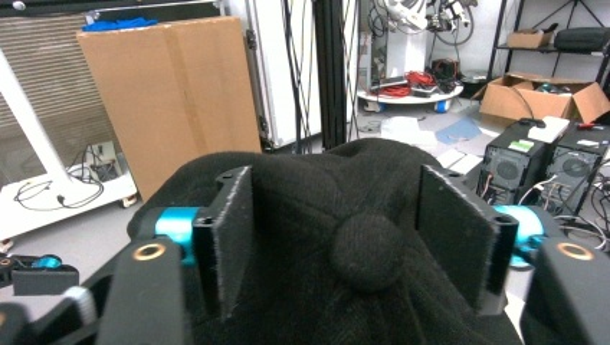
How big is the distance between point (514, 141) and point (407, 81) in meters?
1.493

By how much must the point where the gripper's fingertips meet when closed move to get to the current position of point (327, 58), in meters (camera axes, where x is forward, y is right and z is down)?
(1.040, 0.076, -0.433)

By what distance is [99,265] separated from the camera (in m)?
1.359

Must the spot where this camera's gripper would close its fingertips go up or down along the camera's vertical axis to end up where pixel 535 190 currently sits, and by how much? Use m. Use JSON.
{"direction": "down", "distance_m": 0.063}

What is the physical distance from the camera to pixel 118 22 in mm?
1389

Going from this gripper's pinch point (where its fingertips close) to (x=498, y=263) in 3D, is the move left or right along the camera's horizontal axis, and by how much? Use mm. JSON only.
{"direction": "right", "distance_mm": 36}

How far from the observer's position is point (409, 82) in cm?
259.8

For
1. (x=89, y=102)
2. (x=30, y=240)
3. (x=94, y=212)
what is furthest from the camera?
(x=89, y=102)

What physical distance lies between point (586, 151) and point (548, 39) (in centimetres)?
164.3

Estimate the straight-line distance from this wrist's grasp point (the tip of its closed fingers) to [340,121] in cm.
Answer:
116.7

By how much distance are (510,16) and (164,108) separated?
2.734 meters

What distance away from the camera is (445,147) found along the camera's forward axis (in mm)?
2029

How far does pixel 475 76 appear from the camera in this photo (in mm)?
2761

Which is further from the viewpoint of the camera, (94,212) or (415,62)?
(415,62)

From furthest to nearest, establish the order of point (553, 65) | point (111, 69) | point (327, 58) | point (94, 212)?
point (553, 65) → point (94, 212) → point (111, 69) → point (327, 58)

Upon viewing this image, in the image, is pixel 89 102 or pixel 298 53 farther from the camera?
pixel 89 102

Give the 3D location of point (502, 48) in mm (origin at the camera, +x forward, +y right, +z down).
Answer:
(2490, 1597, -1006)

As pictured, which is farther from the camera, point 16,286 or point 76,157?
point 76,157

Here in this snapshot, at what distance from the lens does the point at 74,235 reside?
5.078 feet

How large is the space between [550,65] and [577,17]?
342mm

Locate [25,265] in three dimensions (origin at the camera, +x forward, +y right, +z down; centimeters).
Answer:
(22.9, -20.6, 6.8)

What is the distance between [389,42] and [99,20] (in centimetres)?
211.8

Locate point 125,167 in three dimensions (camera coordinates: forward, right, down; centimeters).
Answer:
(189.7, -108.9, -3.5)

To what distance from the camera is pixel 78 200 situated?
166.0 cm

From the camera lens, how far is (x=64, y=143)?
6.390 feet

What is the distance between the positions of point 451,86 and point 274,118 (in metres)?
1.711

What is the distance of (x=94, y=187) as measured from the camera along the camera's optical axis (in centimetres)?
175.8
